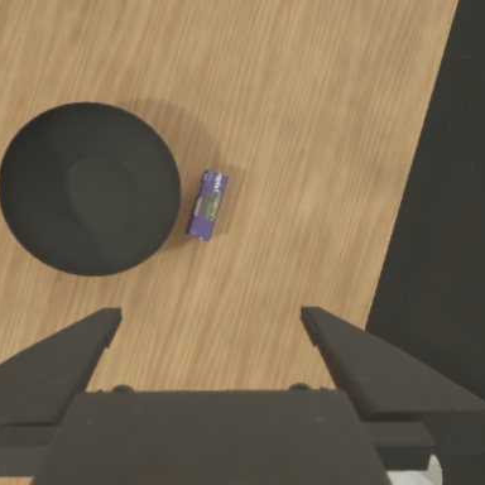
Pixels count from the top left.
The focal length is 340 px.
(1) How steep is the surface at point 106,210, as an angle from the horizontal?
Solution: about 0°
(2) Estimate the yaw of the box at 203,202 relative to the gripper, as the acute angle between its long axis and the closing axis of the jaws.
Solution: about 73°
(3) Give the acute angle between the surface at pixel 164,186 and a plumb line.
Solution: about 43°
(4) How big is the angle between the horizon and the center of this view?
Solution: about 73°
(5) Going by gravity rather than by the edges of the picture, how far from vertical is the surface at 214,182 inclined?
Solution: about 90°
